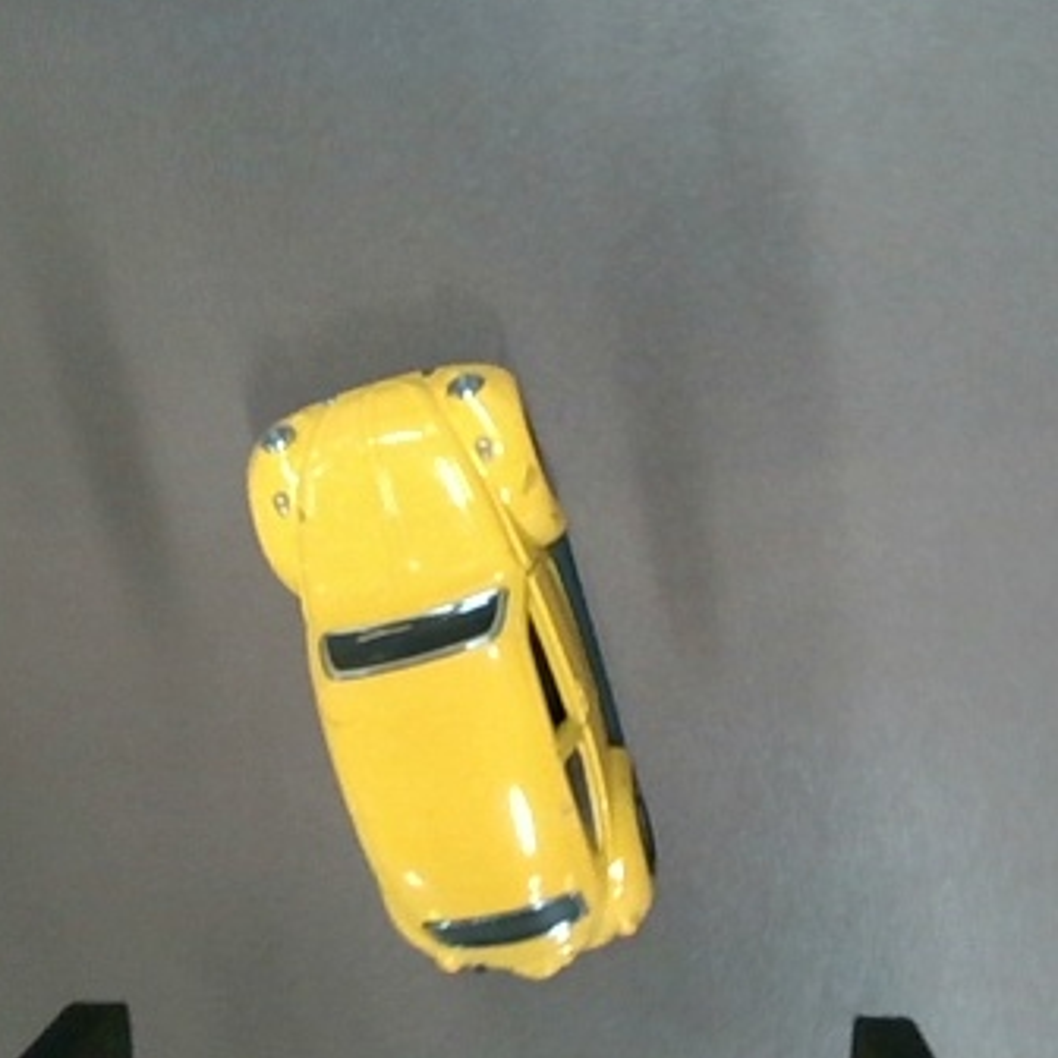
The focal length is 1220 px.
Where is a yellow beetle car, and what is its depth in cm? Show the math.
Position in the image: (410, 521)
Edge pixels: (366, 389), (556, 969)
Size in the image = √((556 − 366)² + (969 − 389)²) = 610 px
Physical size ≈ 10.0 cm
Distance = focal length × physical size / size in the image = 1220 × 10.0 / 610 = 20.0 cm
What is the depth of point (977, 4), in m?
0.185
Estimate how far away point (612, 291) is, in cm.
20.1
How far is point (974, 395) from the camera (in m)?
0.201
